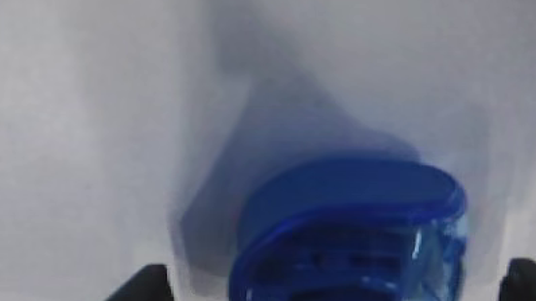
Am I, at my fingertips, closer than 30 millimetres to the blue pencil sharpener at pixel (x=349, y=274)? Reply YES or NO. YES
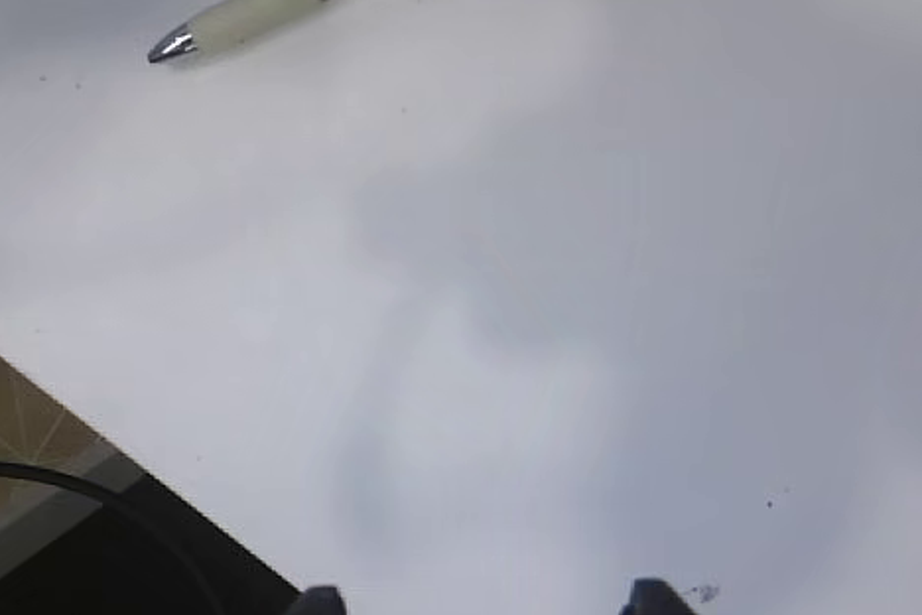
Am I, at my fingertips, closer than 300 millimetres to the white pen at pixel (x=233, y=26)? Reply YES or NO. YES
